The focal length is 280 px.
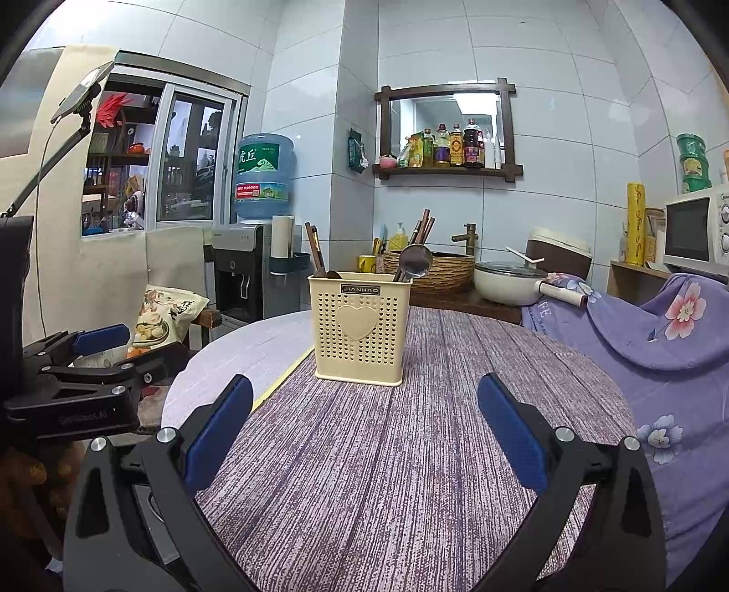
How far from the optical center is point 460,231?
1306 millimetres

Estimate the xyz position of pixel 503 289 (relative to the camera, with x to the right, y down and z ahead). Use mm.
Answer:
(462, -13, 848)

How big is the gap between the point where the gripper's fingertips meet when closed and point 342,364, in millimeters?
286

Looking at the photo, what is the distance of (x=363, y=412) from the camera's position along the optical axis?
1.083 ft

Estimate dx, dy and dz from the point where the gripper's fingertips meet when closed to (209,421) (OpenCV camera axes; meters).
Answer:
(-0.051, 0.004, -0.056)

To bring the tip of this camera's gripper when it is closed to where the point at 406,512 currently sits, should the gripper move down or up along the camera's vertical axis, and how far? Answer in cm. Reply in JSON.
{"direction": "down", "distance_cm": 14.6}

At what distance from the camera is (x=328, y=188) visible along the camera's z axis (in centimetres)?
115.6

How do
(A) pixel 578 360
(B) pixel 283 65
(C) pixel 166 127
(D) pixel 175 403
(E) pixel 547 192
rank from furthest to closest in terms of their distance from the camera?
(B) pixel 283 65 → (E) pixel 547 192 → (C) pixel 166 127 → (A) pixel 578 360 → (D) pixel 175 403

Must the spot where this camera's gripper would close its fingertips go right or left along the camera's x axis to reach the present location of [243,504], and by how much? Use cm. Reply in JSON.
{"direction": "left", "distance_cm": 10.4}

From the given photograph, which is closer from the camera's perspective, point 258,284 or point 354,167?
point 258,284

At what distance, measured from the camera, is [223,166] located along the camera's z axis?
1170 mm

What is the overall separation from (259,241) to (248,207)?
0.626 ft

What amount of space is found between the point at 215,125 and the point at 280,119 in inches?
13.81

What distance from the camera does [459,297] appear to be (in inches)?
39.19

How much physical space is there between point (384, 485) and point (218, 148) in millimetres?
1478

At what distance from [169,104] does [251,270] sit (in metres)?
0.896

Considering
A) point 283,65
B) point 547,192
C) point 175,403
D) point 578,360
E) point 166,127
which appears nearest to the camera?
point 175,403

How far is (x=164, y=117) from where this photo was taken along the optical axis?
0.808 m

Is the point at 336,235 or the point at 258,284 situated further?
the point at 336,235

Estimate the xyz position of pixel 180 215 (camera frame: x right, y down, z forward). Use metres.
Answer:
(-0.851, -0.363, 1.065)

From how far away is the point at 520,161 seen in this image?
109.2 centimetres

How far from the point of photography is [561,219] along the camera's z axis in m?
1.053

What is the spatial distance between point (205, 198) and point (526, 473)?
4.855 ft

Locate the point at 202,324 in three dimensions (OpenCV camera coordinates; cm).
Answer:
(-42.8, 8.0, 65.4)

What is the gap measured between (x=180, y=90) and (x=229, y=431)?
145.9 cm

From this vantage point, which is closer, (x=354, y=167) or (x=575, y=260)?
(x=575, y=260)

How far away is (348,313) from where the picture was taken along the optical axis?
382mm
